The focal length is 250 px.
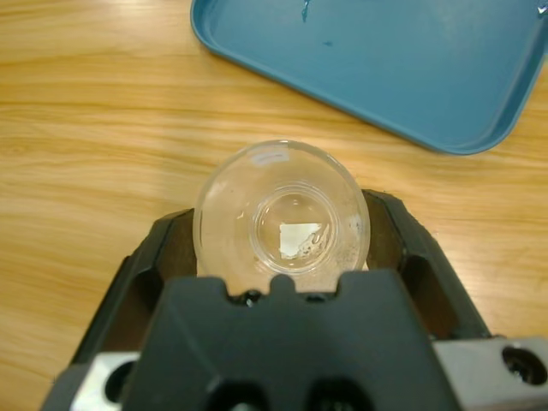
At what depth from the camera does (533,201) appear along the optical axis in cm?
16.4

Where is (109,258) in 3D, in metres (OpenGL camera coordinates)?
(-0.136, -0.029, -0.203)

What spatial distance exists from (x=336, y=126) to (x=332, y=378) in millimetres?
173

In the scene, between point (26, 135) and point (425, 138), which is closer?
point (425, 138)

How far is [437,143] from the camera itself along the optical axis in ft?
0.539

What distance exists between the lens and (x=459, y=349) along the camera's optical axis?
0.149 feet

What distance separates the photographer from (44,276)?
0.210 m

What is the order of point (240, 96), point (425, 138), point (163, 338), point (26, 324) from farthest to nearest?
point (26, 324) > point (240, 96) > point (425, 138) > point (163, 338)

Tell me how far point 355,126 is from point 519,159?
110 mm

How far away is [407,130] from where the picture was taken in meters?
0.167

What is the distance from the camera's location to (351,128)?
0.180m

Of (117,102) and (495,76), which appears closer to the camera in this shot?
(495,76)

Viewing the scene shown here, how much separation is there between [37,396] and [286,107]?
32.0 centimetres

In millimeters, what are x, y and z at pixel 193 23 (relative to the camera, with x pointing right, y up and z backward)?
(-63, 145, -185)

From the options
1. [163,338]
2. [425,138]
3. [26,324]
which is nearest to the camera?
[163,338]

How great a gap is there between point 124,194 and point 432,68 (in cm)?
24.5

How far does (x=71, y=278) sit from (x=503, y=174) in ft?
1.086

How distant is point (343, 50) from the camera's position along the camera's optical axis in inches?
7.12

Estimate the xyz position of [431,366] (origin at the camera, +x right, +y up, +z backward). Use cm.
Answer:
(2.4, -2.3, -4.0)

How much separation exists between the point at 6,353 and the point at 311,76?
34.8 cm

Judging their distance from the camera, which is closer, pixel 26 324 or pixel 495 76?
pixel 495 76

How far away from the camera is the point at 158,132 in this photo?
200mm

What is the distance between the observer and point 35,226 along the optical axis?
0.213 m
